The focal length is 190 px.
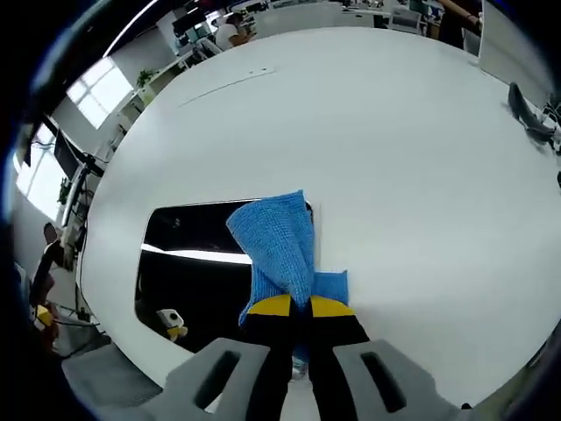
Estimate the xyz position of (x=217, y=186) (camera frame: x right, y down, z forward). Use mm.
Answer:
(-81, -30, 194)

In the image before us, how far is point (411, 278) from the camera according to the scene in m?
0.118

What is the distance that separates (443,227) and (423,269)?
0.146ft

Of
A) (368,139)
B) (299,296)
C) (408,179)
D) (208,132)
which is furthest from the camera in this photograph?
(208,132)

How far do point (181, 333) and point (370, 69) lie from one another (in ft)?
1.564

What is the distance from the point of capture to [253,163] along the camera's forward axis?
195mm

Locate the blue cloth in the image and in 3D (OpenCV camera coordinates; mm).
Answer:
[280, 246], at (-6, 20, 111)

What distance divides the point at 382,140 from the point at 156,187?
31.4 cm

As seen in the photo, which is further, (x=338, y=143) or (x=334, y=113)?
(x=334, y=113)

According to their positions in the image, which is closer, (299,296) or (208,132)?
(299,296)

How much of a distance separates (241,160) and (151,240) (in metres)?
0.158

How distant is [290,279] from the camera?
103 millimetres

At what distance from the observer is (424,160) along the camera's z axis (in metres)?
0.153

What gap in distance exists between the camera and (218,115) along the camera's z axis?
10.19 inches

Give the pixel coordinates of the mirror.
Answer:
(193,263)

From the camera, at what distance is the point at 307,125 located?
20.1 centimetres

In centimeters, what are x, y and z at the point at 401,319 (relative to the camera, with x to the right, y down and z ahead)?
(8.6, 8.3, 10.8)

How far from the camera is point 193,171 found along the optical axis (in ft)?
0.709

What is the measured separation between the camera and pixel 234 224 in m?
0.126
